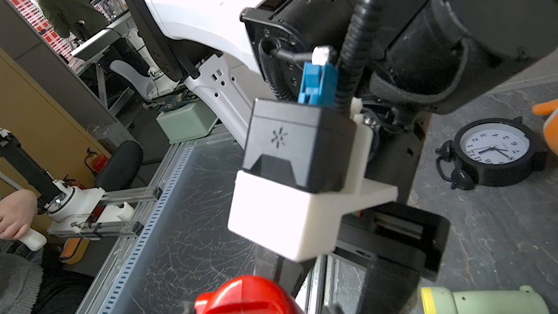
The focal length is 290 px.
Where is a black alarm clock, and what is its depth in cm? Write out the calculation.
Location: (496, 150)
Endpoints: (488, 118), (495, 186)
Span in pixels = √((495 − 488)² + (186 − 118)²) = 68 px
True span ≈ 10.8 cm
Depth = focal length × true span ÷ span in pixels = 290 × 10.8 ÷ 68 = 46.1 cm
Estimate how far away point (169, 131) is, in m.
0.99
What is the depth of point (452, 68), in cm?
12.8
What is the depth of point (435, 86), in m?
0.14
